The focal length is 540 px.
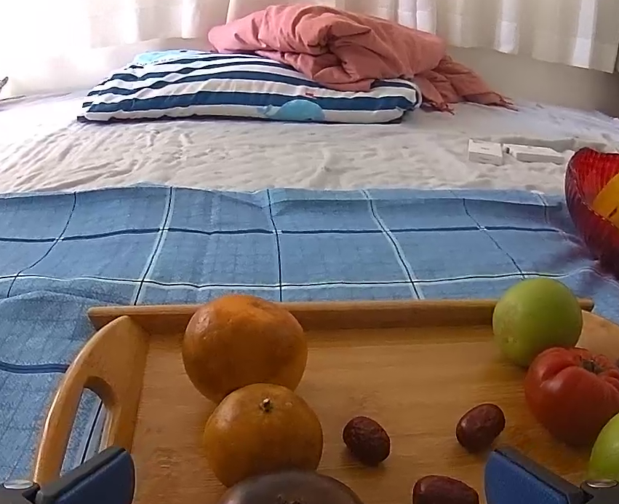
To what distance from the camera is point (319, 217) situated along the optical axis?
0.55 m

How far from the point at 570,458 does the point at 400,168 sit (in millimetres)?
572

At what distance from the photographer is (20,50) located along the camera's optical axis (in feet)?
4.54

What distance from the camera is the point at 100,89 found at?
3.578 feet

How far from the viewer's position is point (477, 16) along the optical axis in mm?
1519

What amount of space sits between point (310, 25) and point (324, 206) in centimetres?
59.5

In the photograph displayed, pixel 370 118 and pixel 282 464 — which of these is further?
pixel 370 118

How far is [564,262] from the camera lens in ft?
1.62

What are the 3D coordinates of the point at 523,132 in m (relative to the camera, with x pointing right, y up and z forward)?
(0.457, 0.268, 1.094)

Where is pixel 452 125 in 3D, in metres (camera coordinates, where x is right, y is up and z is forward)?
(0.303, 0.275, 1.116)

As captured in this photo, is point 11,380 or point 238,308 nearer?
point 238,308

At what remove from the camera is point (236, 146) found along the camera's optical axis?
2.795 feet

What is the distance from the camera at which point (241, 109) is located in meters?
1.03

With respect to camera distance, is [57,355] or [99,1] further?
[99,1]

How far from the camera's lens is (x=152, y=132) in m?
0.94

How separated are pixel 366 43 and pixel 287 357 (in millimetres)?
923

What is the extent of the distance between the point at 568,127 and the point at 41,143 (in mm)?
1179
